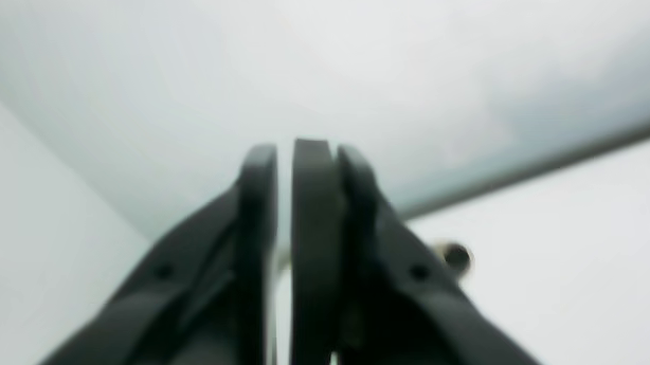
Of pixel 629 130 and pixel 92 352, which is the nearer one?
pixel 92 352

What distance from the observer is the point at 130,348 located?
0.224 feet

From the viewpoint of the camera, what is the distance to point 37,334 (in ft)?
1.928

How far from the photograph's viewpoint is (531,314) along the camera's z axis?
59.8 cm

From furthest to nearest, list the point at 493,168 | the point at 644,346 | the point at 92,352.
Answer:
the point at 493,168
the point at 644,346
the point at 92,352

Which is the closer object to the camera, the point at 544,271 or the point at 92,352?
the point at 92,352

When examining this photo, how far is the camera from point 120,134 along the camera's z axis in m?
0.689

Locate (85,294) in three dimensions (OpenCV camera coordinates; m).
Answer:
(-0.288, 0.135, 0.671)

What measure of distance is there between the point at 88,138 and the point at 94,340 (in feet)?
2.217

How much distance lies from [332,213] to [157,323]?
0.037 metres

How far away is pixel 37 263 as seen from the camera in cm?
62.2

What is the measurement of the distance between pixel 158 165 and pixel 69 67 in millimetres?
163

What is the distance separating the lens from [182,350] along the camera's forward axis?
0.080 meters

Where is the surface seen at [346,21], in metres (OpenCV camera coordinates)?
(0.021, -0.164, 0.604)

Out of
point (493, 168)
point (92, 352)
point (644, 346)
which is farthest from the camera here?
point (493, 168)

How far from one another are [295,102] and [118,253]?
0.313 meters

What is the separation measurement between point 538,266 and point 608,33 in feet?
0.844

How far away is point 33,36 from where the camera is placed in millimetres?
594

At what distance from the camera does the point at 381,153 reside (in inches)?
28.80

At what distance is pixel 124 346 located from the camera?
0.223 ft

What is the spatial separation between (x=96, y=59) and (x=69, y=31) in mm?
39

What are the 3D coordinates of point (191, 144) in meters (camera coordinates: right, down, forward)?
(-0.166, -0.046, 0.705)
